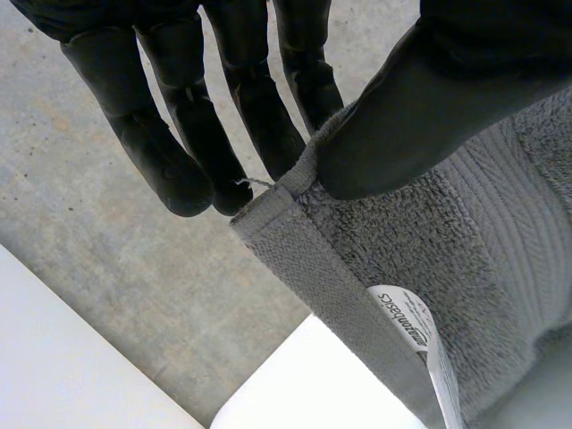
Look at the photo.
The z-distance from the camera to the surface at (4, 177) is 60.7 centimeters.
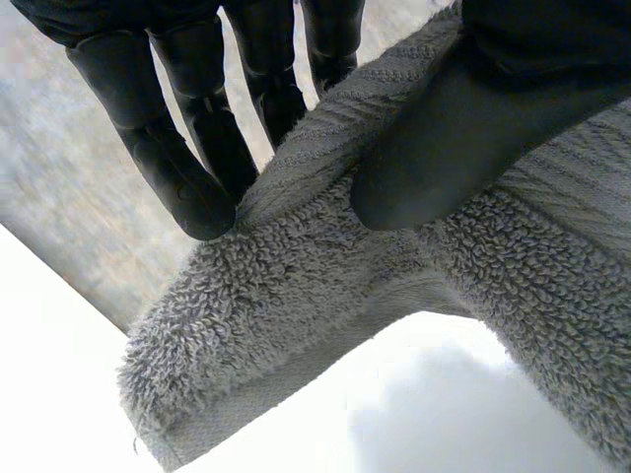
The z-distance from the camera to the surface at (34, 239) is 53.2 centimeters.
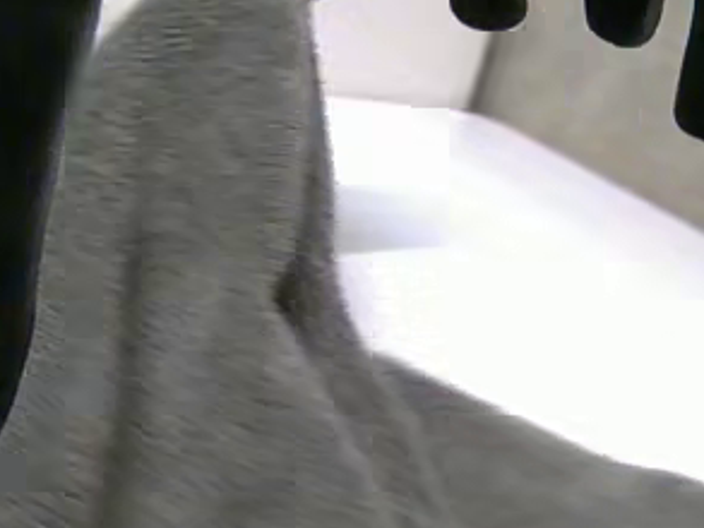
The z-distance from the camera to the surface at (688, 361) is 51.2 centimeters.
